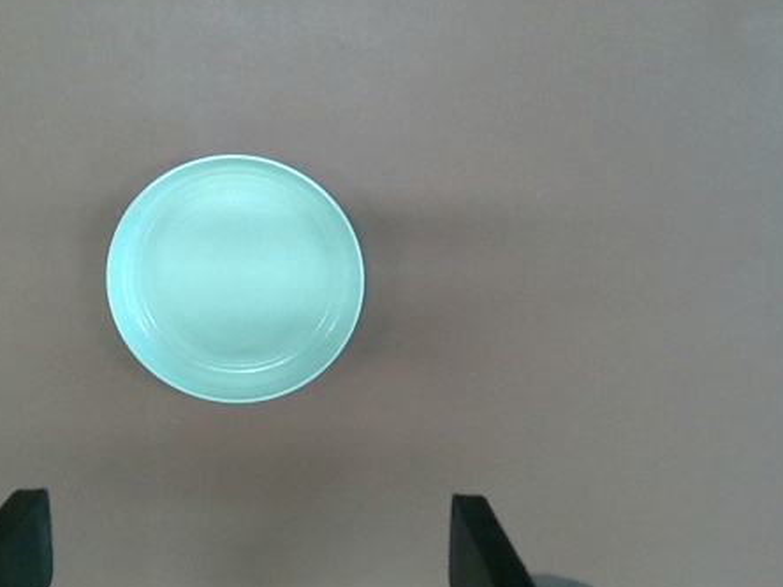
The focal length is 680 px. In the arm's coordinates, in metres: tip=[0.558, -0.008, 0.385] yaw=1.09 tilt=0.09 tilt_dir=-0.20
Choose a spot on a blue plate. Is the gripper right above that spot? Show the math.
Blue plate: at (236, 264)
Where the gripper would land: (271, 241)
Offset right in the picture ≈ -0.028 m
Offset up in the picture ≈ -0.018 m
Picture right, in the arm's axes = (cos(yaw), sin(yaw)) = (cos(1.09), sin(1.09)) = (0.462, 0.887)
Picture up, in the arm's axes = (-sin(yaw), cos(yaw)) = (-0.887, 0.462)
Move = offset right × picture right + offset up × picture up = -0.028 × (0.462, 0.887) + (-0.018) × (-0.887, 0.462) = (0.003, -0.033) m
New position = tip + move = (0.558, -0.008) + (0.003, -0.033) = (0.561, -0.041) m
Length of the move = √(0.003² + (-0.033)²) = 0.033 m
Lined up (within 0.02 m)? 0.033 ≥ 0.02, so no
